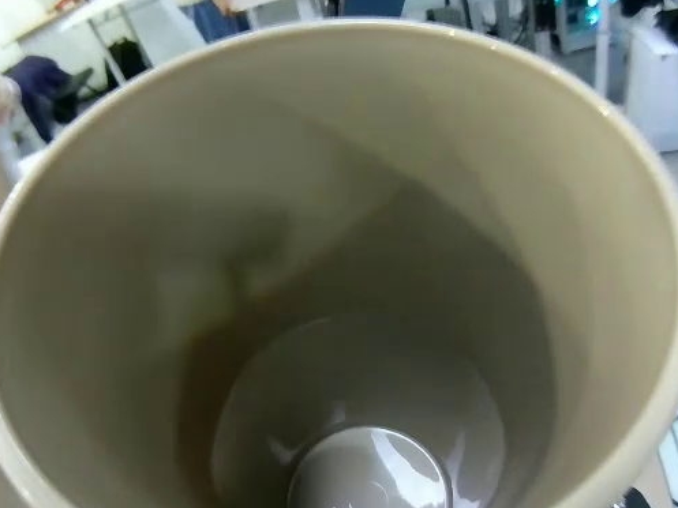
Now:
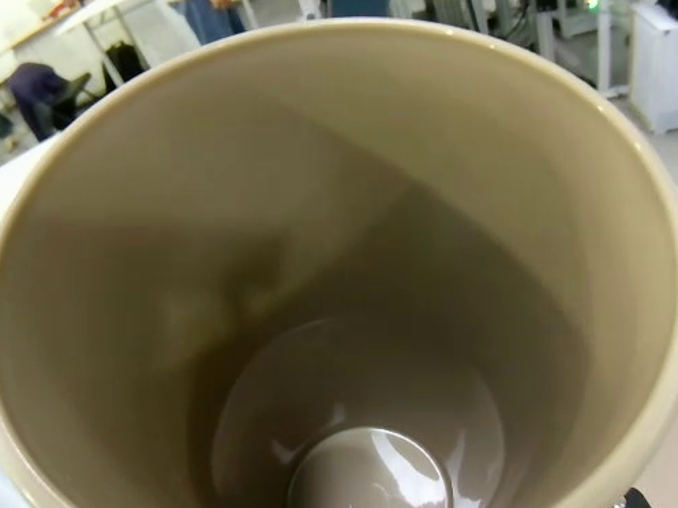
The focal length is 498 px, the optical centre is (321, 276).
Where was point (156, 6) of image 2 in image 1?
[161, 5]
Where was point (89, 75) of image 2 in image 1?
[91, 70]
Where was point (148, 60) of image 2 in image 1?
[150, 58]
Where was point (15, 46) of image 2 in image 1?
[20, 39]
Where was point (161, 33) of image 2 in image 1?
[165, 32]
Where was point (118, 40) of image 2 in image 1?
[121, 37]
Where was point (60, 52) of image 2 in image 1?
[64, 46]
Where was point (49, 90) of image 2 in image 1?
[51, 84]
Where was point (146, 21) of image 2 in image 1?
[151, 19]
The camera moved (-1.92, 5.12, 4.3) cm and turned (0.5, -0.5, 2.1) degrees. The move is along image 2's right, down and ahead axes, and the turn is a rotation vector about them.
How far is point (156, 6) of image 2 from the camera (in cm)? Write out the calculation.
Same point in image 1: (161, 5)
Lens distortion: too large to triangulate
Estimated depth ≈ 296.8 cm
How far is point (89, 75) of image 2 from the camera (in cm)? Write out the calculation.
Same point in image 1: (91, 70)
Lens distortion: too large to triangulate
Estimated depth ≈ 319.7 cm
